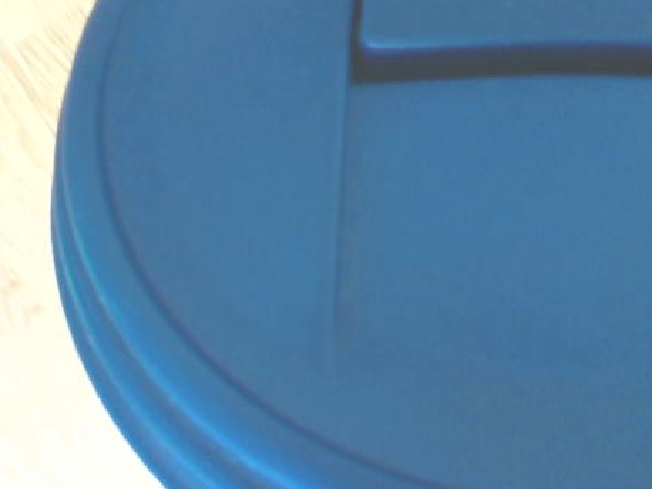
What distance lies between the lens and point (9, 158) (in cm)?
33.2

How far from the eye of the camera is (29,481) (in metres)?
0.407

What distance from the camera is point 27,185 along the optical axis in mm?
338

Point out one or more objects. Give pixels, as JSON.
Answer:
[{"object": "blue lid", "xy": [426, 283]}]

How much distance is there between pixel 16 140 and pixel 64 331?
90mm

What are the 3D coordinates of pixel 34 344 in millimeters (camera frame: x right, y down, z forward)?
(-127, 44, 373)

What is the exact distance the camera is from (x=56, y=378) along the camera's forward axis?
38.3 centimetres

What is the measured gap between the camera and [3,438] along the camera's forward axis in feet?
1.290

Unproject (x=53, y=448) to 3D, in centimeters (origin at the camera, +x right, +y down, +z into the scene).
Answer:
(-12.9, 9.6, 40.0)

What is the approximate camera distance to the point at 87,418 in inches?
15.57

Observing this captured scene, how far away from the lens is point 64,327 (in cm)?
37.1

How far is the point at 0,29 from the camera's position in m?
0.309
